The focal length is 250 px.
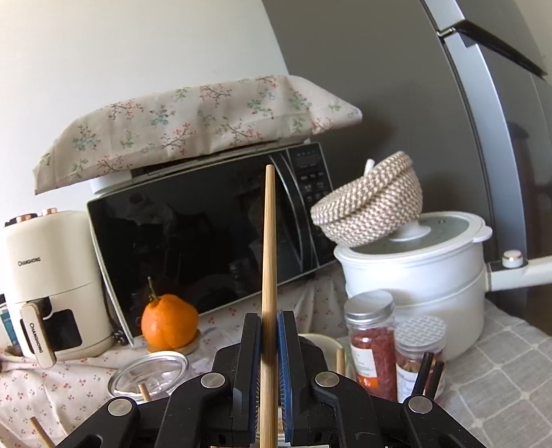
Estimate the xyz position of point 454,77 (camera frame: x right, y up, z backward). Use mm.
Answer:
(339, 283, -438)

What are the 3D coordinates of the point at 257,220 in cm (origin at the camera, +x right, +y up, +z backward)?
(-3.4, 0.6, -53.7)

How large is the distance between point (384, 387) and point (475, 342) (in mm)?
190

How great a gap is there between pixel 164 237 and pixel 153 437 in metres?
0.44

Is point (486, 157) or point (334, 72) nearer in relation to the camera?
point (486, 157)

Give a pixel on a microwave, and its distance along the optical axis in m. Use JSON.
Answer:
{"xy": [207, 243], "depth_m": 0.500}

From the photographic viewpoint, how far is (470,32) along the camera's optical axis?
14.97 inches

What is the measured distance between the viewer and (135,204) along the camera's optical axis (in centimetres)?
44.5

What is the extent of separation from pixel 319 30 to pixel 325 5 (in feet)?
0.28

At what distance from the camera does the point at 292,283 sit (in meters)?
0.61

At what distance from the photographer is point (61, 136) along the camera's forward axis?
1.190ft

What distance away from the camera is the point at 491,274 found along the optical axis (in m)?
0.34

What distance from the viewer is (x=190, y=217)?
1.596ft

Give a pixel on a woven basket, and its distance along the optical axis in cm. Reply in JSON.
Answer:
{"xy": [373, 198], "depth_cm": 37.7}

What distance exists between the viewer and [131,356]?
1.491 ft

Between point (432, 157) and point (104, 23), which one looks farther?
point (104, 23)

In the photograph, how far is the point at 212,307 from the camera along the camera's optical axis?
1.649 ft

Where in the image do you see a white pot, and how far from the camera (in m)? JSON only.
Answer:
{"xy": [421, 275], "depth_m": 0.320}

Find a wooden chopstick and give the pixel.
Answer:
(268, 251)

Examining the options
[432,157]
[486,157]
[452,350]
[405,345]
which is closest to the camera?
[405,345]

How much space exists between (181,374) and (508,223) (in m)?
0.57
